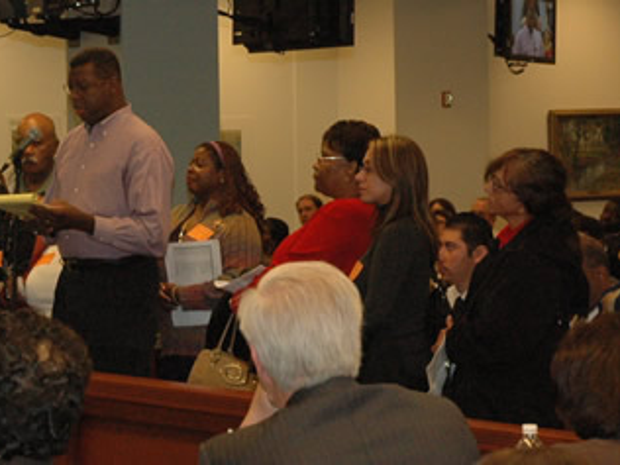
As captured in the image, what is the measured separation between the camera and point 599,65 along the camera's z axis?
1332 cm

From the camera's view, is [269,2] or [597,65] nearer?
[269,2]

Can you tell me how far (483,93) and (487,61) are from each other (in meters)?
0.32

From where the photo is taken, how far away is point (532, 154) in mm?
4067

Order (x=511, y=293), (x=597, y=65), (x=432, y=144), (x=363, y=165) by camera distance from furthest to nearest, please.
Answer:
1. (x=597, y=65)
2. (x=432, y=144)
3. (x=363, y=165)
4. (x=511, y=293)

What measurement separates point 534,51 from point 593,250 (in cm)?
650

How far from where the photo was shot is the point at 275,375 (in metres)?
2.62

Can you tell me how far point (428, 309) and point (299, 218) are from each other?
6907mm

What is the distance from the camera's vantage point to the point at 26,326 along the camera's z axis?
270 cm

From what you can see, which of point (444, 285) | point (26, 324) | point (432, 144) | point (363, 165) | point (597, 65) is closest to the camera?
point (26, 324)

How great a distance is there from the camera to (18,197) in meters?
4.40

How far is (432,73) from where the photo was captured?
36.7ft

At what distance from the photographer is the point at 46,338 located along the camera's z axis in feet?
8.80

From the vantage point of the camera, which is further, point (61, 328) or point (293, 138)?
point (293, 138)

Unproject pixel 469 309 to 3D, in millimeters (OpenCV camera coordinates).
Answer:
(425, 204, 3925)

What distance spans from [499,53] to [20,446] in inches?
343

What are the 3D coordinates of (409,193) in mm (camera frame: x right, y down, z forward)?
(296, -118, 4404)

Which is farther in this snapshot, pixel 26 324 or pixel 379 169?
pixel 379 169

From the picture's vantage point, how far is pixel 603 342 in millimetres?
2727

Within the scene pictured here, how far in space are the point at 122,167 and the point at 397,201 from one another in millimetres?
1015

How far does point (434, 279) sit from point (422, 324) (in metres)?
0.73

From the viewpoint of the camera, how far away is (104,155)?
4.89m

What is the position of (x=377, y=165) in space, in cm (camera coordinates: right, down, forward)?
(20, -20, 441)
